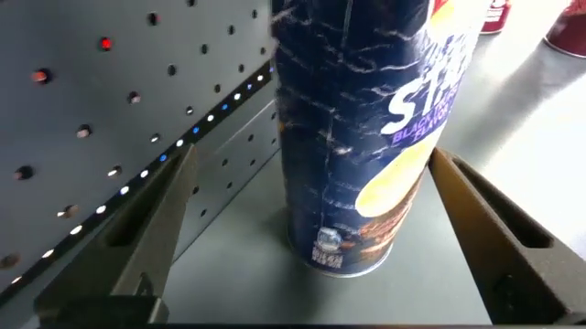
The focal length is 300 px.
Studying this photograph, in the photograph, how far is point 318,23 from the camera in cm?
7.9

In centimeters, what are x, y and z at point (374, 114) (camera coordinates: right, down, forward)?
(2.5, -1.8, 9.4)

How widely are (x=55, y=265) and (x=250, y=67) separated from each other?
0.143 metres

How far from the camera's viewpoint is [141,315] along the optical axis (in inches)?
2.47

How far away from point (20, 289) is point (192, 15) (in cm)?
13.5

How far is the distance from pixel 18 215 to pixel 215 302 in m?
0.101

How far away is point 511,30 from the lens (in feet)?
1.289

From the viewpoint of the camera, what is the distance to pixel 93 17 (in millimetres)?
107

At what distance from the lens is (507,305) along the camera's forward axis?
83 millimetres

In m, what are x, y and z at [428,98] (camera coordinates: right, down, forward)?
(0.042, -0.023, 0.093)

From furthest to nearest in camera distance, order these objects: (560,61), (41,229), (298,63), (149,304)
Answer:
1. (560,61)
2. (41,229)
3. (298,63)
4. (149,304)

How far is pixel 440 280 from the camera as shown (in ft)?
0.580

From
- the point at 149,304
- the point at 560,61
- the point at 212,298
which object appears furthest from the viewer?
the point at 560,61

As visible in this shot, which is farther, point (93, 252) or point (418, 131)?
point (418, 131)

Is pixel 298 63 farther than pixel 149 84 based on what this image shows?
No

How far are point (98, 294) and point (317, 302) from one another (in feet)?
0.416

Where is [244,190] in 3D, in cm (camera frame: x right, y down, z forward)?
(-3.4, 1.4, 22.0)

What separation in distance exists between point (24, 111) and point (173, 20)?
0.068 meters

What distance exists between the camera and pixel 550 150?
0.807 ft

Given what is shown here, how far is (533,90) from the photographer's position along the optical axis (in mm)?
303

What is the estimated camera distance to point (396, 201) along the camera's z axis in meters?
0.129

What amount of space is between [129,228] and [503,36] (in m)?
0.472

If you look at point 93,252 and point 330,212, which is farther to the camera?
point 330,212
